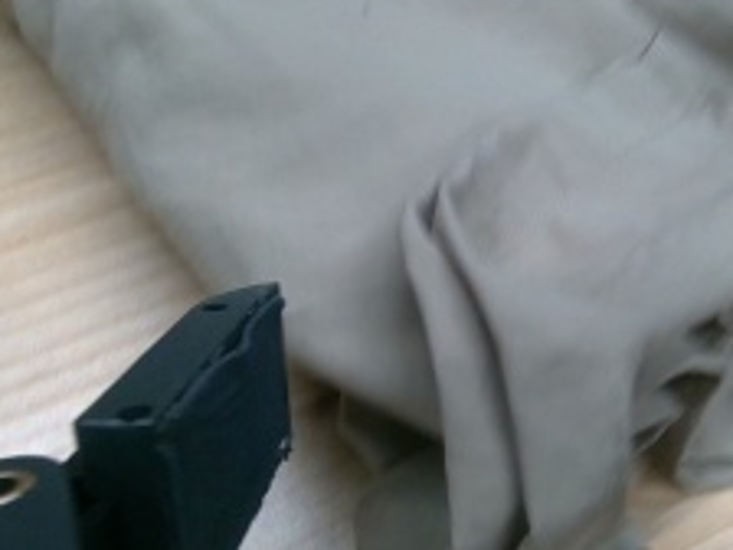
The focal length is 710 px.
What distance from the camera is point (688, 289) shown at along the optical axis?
0.12 m

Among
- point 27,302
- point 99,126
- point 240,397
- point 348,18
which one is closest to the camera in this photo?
point 240,397

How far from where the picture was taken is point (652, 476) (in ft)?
0.46

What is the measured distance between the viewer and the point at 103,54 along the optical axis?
0.20 metres

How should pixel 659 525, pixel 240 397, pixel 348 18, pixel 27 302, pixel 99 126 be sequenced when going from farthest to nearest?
pixel 348 18 → pixel 99 126 → pixel 27 302 → pixel 659 525 → pixel 240 397

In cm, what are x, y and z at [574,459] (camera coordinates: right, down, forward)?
(2.9, 2.6, 9.5)

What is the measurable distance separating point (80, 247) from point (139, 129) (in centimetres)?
3.3

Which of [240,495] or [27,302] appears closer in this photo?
[240,495]

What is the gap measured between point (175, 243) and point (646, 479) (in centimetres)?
11.7

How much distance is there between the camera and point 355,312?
0.470 ft

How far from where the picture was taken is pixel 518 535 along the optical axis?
0.10m

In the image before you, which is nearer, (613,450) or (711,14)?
(613,450)

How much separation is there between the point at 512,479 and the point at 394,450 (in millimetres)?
39

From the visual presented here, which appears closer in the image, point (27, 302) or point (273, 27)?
point (27, 302)

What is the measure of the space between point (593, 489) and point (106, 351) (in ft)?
0.35

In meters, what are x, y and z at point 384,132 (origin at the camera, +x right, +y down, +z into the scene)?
(0.005, -0.037, 0.185)

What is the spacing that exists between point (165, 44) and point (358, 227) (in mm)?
79

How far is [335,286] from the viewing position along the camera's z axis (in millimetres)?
150

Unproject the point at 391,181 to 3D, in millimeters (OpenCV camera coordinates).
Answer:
(7, -23, 175)

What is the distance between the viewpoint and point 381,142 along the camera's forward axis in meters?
0.18

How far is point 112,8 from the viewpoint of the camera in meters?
0.20

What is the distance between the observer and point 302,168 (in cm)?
17.8
